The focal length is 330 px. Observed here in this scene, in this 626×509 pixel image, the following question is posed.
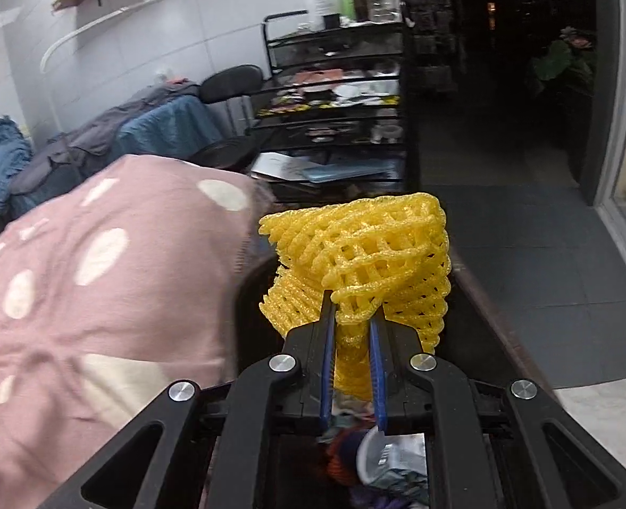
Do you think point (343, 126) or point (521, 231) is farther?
point (521, 231)

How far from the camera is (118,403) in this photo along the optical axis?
6.07 inches

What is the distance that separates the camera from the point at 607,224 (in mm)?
987

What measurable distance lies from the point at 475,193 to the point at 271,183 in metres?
1.098

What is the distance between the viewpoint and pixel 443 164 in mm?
1683

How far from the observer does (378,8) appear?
583mm

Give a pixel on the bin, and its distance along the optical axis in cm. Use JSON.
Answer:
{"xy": [249, 302], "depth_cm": 30.2}

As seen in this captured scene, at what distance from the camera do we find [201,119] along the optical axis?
1.202 m

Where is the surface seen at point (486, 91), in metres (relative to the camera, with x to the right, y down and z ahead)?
(1.596, -1.500, 2.448)

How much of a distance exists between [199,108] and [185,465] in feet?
4.503

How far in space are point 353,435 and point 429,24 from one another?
316.9 centimetres

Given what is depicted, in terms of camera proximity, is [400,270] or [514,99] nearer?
[400,270]

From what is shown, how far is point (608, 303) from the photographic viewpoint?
0.761 metres

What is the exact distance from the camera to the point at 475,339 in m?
0.241

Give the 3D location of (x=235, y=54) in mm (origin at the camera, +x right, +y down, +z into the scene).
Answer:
(-352, -829, 1173)

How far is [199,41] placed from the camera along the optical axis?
1165 mm

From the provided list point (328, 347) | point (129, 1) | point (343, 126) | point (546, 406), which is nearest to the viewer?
point (546, 406)

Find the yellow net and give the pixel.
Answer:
(366, 249)

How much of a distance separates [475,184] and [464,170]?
0.159 metres
